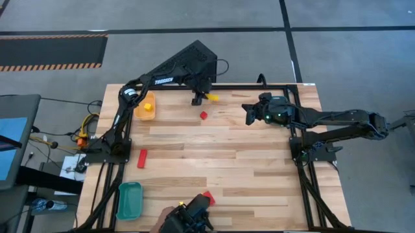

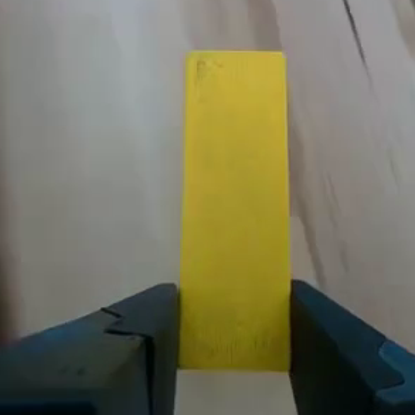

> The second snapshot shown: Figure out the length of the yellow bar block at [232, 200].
A ruler laid along the yellow bar block at [232, 200] would read about 6.7 centimetres.
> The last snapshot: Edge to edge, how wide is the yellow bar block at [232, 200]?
Side to side, the width of the yellow bar block at [232, 200] is about 2.1 centimetres.
